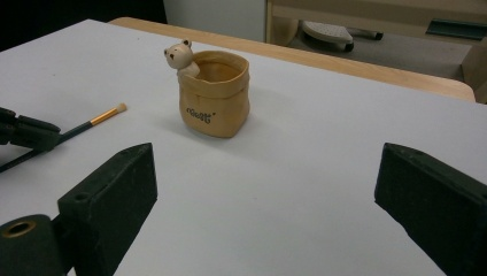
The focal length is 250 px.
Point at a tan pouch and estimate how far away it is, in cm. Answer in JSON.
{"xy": [214, 93], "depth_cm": 24.9}
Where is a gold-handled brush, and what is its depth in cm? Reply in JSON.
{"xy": [121, 108], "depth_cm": 33.5}
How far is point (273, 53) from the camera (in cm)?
49.1
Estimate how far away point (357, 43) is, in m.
1.806
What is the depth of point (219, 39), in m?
0.546
